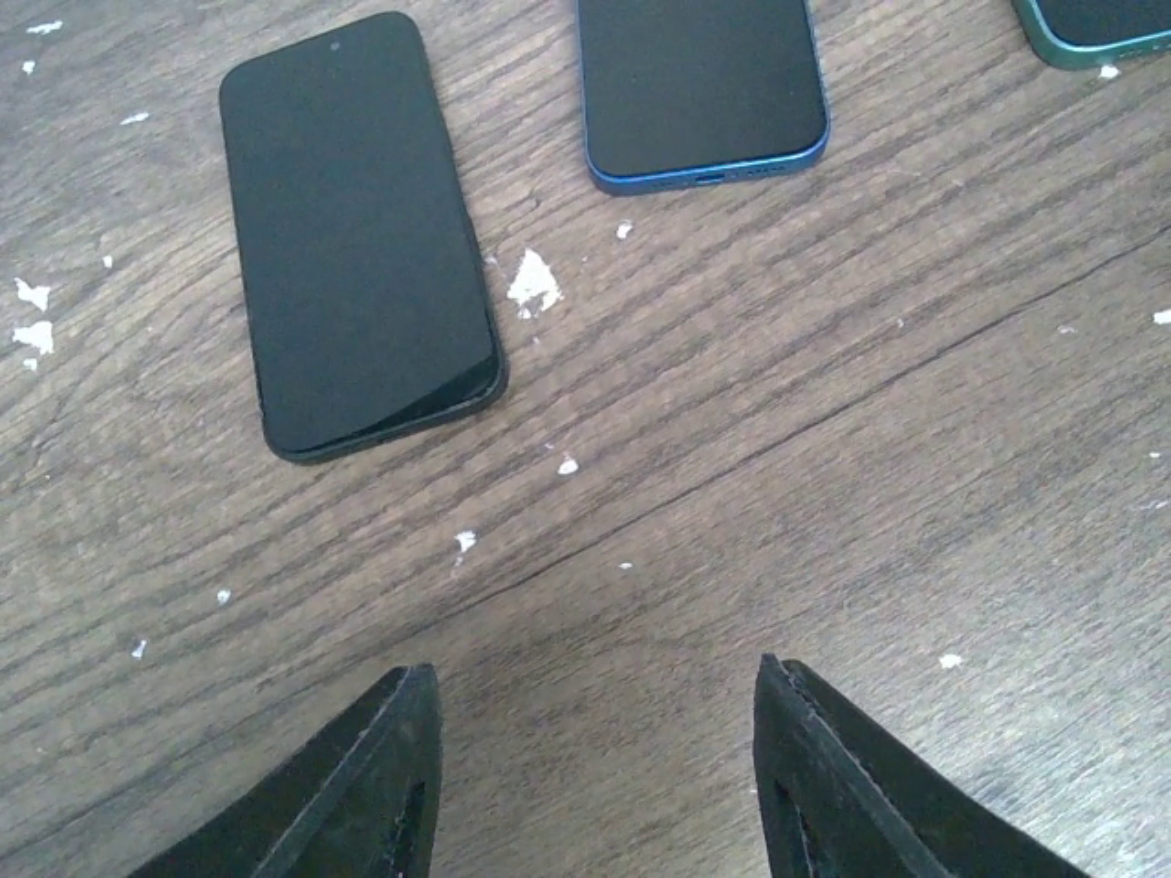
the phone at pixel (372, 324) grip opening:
7.3 centimetres.
